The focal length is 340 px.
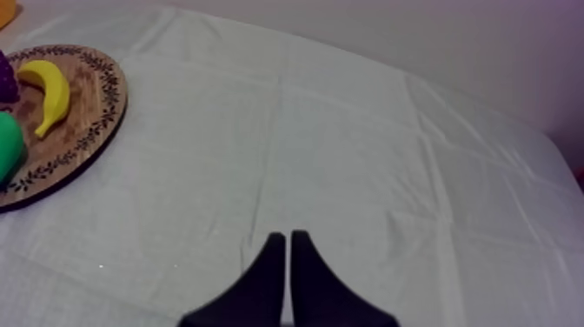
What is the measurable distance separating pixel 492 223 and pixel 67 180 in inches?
19.68

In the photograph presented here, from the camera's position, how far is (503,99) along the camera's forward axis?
2.049 ft

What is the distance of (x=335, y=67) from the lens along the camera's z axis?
1.813 feet

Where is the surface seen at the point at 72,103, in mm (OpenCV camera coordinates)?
(-286, -76, 347)

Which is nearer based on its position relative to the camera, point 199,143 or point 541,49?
point 199,143

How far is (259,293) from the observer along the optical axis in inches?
2.68

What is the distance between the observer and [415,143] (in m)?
0.464

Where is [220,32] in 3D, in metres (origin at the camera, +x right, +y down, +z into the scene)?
(-0.143, -0.232, 0.549)

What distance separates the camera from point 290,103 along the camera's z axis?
454mm

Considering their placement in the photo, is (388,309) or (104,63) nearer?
(388,309)

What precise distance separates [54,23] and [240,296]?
69.4cm

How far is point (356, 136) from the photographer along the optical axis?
43.7 cm

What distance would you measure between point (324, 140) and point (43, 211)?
0.328m

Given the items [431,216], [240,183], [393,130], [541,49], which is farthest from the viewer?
[541,49]

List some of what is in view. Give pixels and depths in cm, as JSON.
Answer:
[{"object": "board", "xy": [77, 143], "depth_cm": 30.8}]

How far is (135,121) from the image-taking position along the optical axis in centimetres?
36.4

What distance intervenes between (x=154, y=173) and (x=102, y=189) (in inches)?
2.26

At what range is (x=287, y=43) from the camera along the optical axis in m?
0.571
